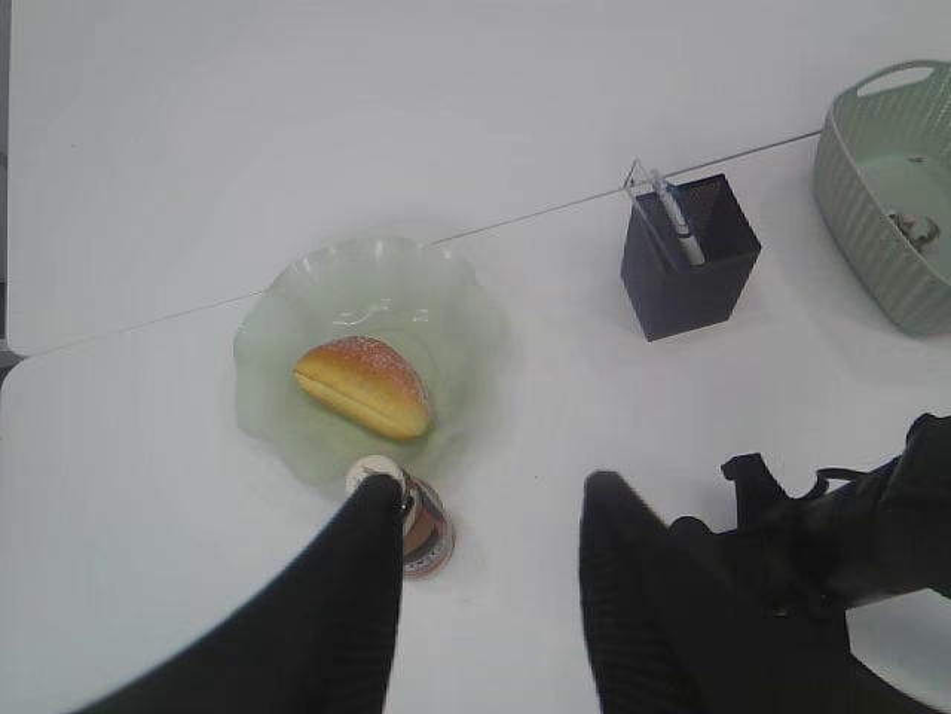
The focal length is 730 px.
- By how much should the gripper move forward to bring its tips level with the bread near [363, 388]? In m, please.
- about 0.39 metres
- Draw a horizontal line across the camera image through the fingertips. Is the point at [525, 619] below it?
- yes
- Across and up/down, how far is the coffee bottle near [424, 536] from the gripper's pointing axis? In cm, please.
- left by 4 centimetres, down by 21 centimetres
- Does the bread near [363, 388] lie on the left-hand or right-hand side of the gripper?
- left
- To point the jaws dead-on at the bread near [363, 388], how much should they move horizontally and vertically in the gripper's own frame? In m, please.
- left by 0.09 metres, down by 0.16 metres
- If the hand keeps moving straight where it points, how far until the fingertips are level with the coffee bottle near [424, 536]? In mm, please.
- about 283 millimetres
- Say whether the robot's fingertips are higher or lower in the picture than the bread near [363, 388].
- lower
